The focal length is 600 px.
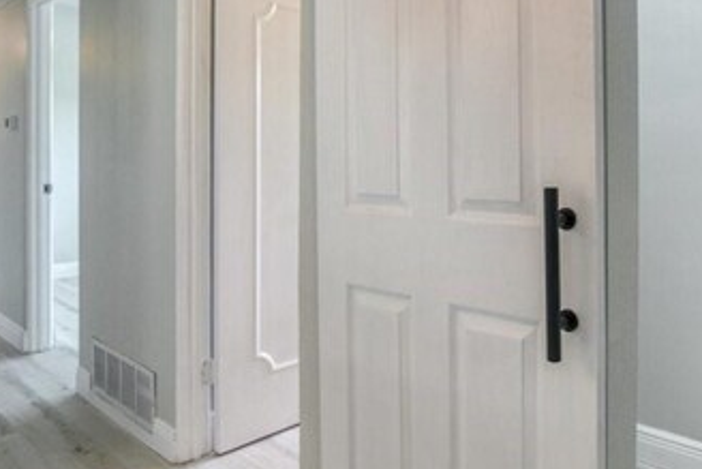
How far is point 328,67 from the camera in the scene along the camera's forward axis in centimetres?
156

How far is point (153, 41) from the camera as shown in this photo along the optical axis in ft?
8.44

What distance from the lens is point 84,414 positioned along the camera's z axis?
3169 mm

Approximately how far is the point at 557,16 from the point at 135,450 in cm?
249

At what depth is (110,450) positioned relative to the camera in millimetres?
2786

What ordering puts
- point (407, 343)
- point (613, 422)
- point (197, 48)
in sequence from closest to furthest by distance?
point (613, 422) < point (407, 343) < point (197, 48)

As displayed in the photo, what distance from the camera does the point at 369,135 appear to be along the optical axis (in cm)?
147

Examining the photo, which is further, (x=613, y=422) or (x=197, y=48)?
(x=197, y=48)

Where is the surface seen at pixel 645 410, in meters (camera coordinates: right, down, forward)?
(1.14, 0.67, 2.26)

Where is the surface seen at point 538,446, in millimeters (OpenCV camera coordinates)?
(378, 413, 1198)

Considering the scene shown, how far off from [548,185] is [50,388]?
10.5 ft

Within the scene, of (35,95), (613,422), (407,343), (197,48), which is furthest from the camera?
(35,95)

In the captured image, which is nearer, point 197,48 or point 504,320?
point 504,320

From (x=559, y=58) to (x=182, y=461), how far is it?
2.23 m

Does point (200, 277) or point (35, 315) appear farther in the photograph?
point (35, 315)

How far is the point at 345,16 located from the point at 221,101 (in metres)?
1.09

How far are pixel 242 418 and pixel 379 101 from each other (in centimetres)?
174

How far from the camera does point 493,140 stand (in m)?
1.19

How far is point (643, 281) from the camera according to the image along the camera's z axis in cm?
219

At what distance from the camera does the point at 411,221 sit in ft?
4.55

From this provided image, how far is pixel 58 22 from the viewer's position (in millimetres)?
6122

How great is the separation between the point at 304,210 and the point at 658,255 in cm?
133

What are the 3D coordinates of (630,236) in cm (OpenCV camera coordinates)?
(56, 0, 114)
